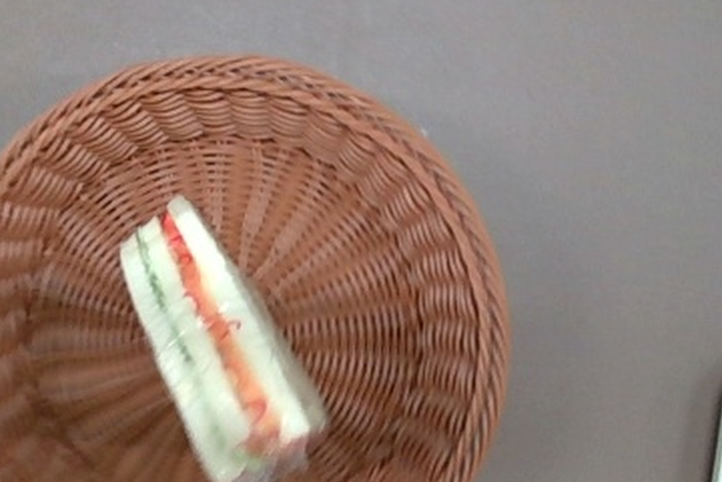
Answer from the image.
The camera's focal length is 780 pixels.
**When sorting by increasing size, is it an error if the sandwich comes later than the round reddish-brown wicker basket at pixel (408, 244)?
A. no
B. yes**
B

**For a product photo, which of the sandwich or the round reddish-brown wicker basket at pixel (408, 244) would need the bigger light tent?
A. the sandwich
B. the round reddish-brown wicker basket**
B

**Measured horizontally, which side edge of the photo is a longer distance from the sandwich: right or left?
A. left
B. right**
B

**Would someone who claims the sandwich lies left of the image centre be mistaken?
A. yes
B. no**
B

